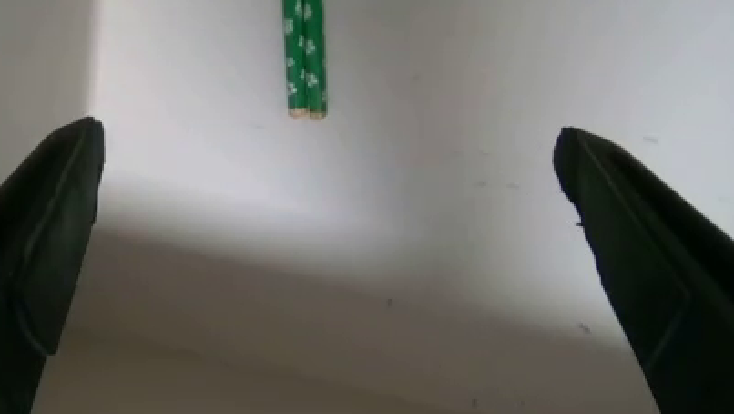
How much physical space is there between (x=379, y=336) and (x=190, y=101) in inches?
5.29

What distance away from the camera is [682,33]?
21.1 cm

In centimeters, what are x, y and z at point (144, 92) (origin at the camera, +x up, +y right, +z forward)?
(4.4, -8.6, 21.9)

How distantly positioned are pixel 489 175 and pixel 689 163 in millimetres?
71

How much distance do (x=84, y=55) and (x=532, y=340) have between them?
221 millimetres

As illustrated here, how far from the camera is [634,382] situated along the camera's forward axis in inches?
11.38

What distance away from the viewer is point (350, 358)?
28.3 cm

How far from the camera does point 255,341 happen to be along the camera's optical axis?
0.28m

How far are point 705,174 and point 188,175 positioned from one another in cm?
19.7

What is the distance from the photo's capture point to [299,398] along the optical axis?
0.908 ft

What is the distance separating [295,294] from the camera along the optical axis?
26.7cm

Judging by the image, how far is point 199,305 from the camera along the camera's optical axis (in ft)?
0.88

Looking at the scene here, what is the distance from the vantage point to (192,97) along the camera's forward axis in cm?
22.1

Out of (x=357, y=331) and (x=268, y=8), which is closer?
(x=268, y=8)

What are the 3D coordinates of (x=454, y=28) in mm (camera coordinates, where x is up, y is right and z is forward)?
(62, 30, 209)

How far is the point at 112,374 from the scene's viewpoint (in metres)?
0.26

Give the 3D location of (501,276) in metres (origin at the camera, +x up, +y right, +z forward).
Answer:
(-0.028, 0.055, 0.261)

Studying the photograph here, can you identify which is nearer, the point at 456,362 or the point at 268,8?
the point at 268,8

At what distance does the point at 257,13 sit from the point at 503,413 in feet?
0.70

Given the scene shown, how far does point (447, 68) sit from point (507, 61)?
21 millimetres
